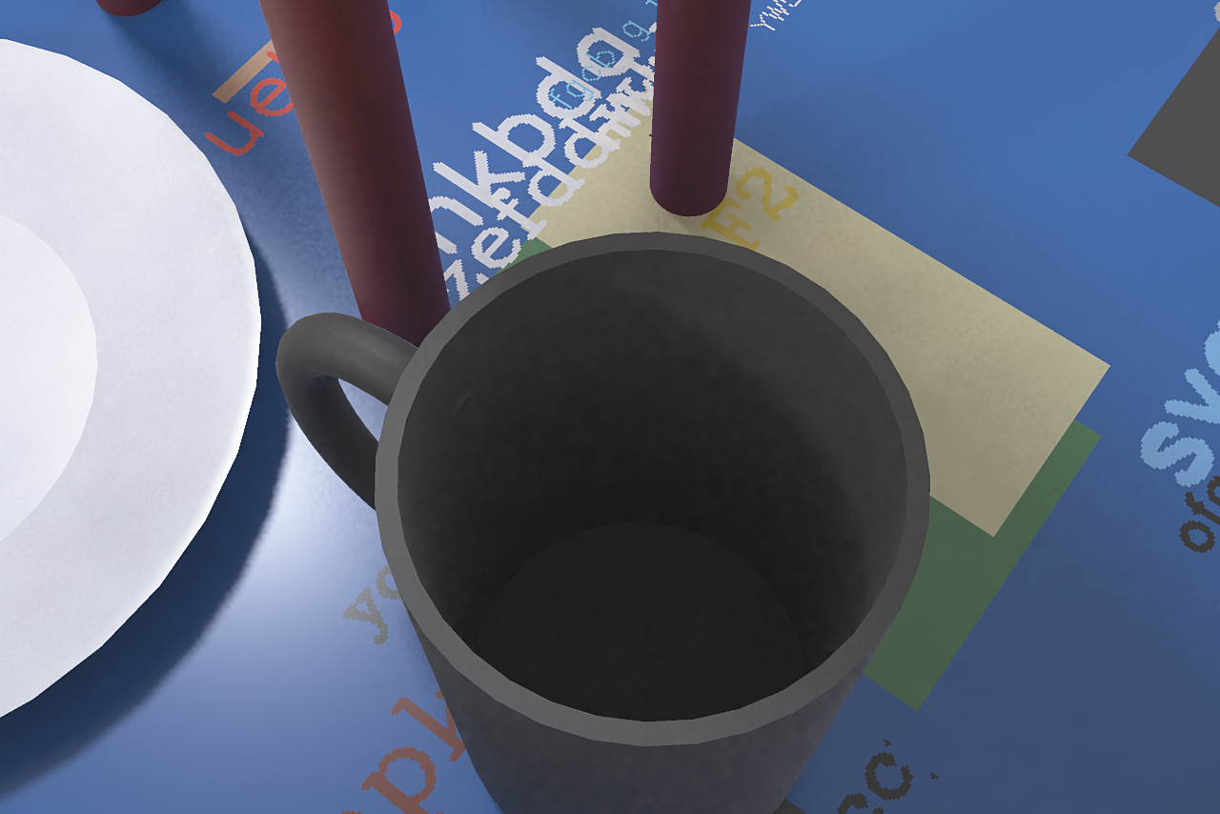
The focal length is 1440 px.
Prompt: For point (431, 390) and the mug seen at (633, 515), which is farther from the camera?
Response: the mug seen at (633, 515)

Prompt: Where along the depth axis is point (382, 261), counting from the camera? Use meters.
Response: 0.270 m

Prompt: Please report the distance between the lens and point (676, 126). Use meters.
Response: 0.311 m

Prompt: i need the depth for point (684, 23)
Use meters.
Response: 0.281 m

Prompt: Between the mug seen at (633, 515) and point (676, 126), what's the distance? Use meters.
Response: 0.085 m

